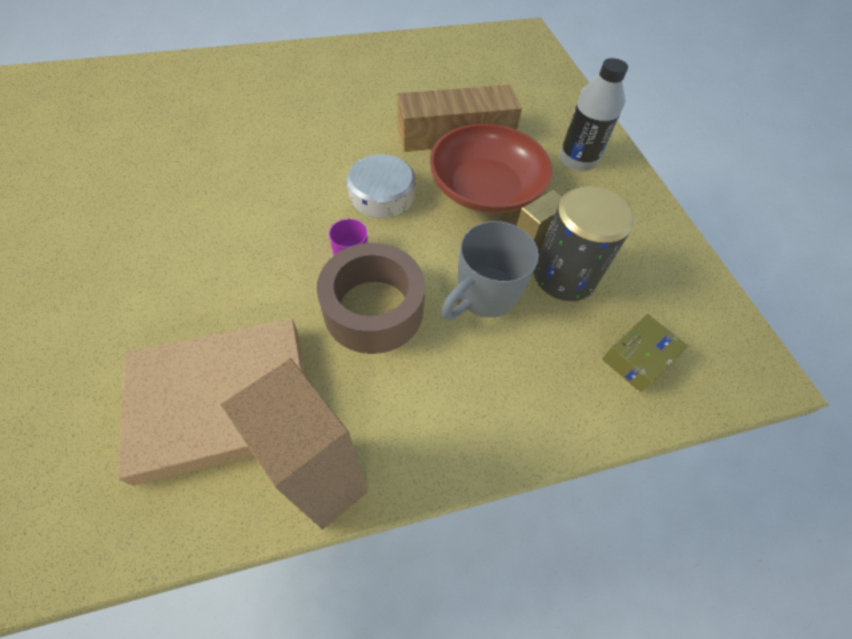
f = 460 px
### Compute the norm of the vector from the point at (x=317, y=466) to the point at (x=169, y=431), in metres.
0.21 m.

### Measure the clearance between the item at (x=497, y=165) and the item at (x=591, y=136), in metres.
0.05 m.

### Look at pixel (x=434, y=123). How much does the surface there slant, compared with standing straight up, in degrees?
1°.

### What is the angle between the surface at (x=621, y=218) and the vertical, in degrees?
90°.

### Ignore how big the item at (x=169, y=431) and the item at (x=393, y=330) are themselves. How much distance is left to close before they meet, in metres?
0.03 m.

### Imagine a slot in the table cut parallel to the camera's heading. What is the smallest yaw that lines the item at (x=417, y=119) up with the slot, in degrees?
74°.

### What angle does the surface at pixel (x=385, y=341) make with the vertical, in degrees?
0°.

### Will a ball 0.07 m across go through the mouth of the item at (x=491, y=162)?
Yes.

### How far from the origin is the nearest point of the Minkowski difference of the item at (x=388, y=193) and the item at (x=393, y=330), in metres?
0.08 m.

